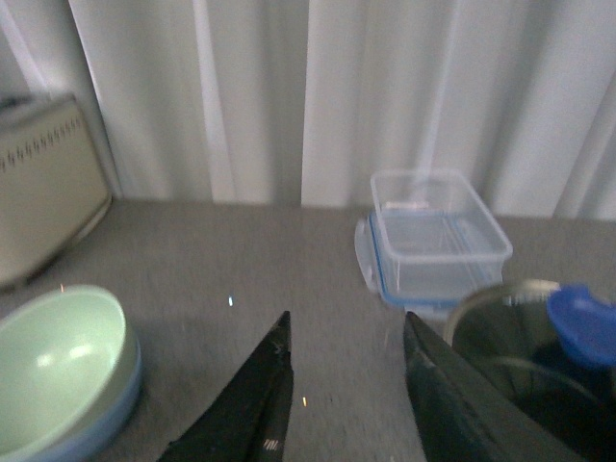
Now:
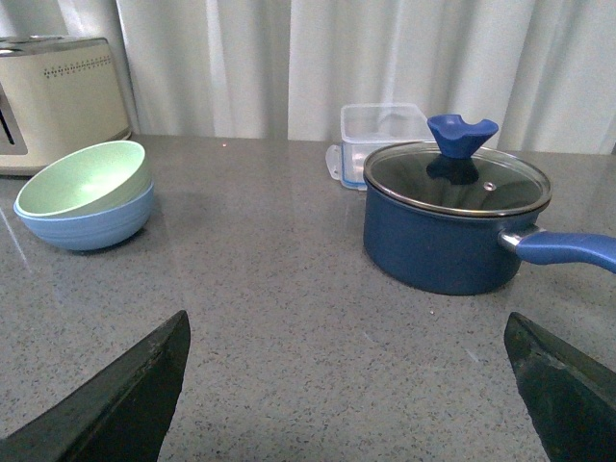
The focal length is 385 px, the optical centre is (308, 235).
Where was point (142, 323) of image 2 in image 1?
out of view
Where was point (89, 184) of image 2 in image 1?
[52, 344]
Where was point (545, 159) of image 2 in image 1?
[615, 236]
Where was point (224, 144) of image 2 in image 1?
[226, 217]
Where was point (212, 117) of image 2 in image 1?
[209, 179]
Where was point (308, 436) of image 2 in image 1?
out of view
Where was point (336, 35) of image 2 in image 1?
[363, 88]
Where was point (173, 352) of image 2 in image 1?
on the gripper
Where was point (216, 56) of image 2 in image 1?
[212, 112]
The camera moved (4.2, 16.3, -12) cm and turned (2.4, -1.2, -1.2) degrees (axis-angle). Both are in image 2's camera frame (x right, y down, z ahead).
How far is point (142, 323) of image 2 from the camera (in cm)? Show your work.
In image 1: out of view, so can't triangulate
Estimated depth ≈ 31.5 cm
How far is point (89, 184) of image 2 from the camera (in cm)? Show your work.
In image 1: (52, 344)
Lens distortion: small
Corrected for the turn = (52, 344) rotated by (-2.4, 1.2, 1.2) degrees = (58, 355)
Shift in y = 355 - 184 = 171 px
Pixels from centre = 355 - 235 = 120 px
Depth = (focal length * move down - pixels from centre * move ahead) / shift = (385 * 16.3 - 120 * (-12)) / 171 = (6275.5 - (-1440)) / 171 = 7715.5 / 171 = 45.1 cm
